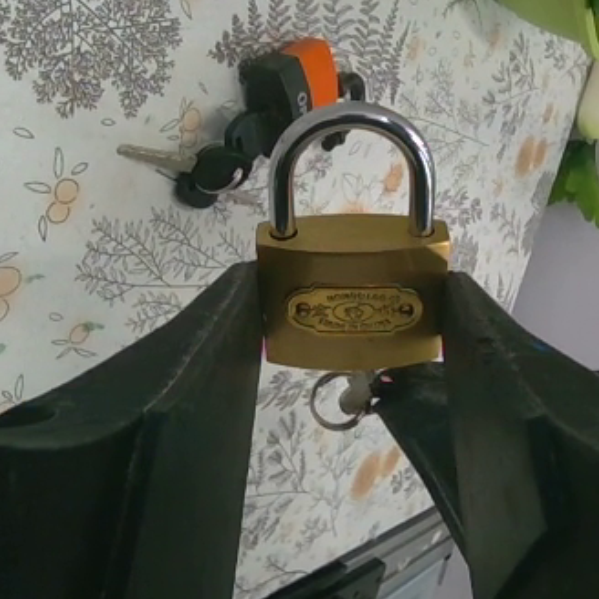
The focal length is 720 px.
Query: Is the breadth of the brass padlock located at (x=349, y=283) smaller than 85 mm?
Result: Yes.
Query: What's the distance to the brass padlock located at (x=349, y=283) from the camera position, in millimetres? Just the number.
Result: 137
